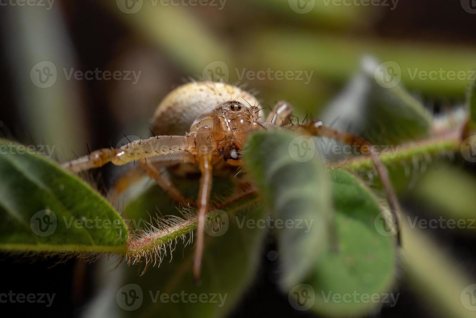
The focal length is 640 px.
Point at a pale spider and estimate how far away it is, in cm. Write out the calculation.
Pixel: (210, 141)
Endpoints: (62, 165), (364, 139)
Size in the image = sqrt((364 - 62)^2 + (165 - 139)^2) = 303 px
True size: about 1.4 cm
Depth = focal length * true size / size in the image = 640 * 1.4 / 303 = 3.0 cm
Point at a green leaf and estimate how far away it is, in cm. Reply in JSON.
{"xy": [292, 199], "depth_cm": 2.2}
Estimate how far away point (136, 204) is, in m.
0.033
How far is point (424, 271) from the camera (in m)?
0.042
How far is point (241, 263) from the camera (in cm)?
3.1
